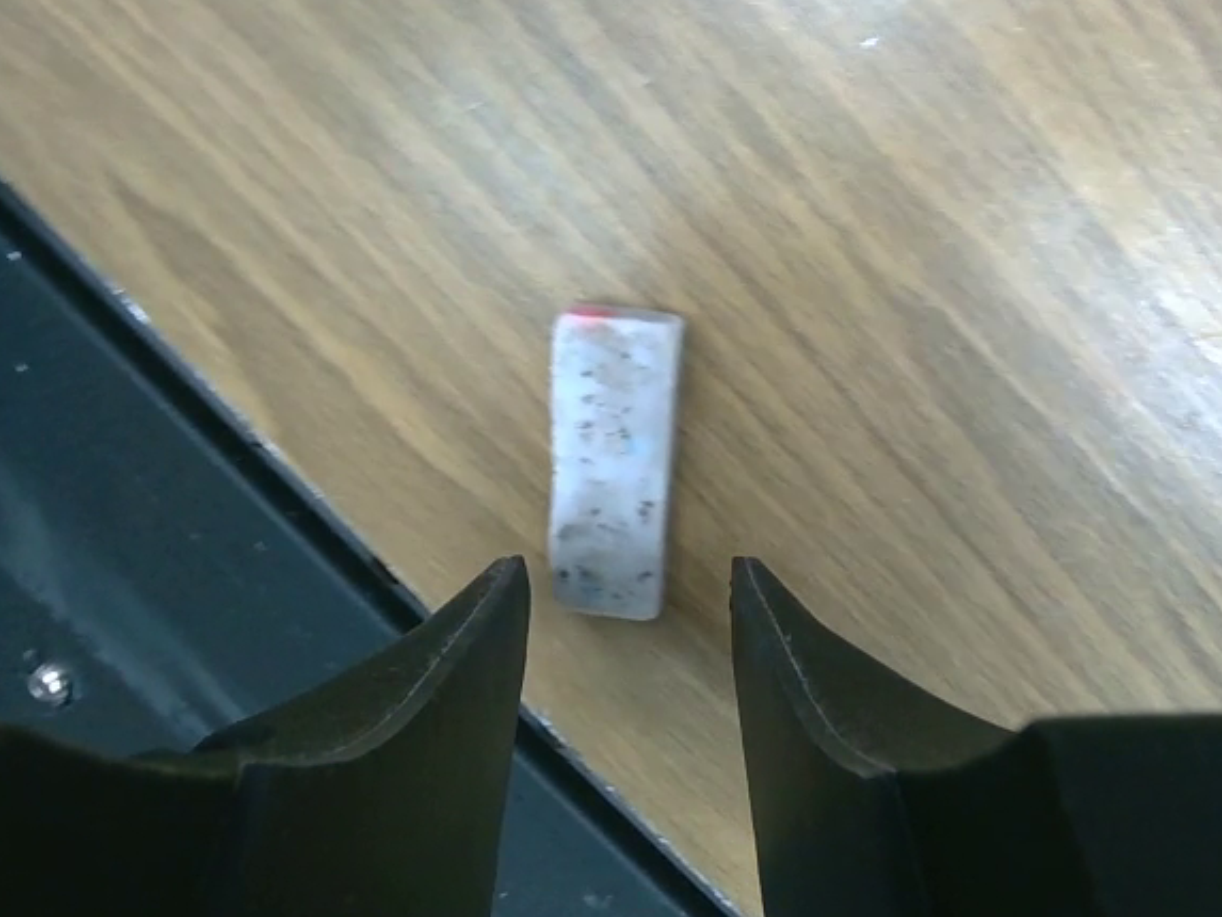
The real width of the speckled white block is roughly 0.8 inches.
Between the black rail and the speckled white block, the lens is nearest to the speckled white block.
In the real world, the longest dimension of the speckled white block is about 2.1 inches.
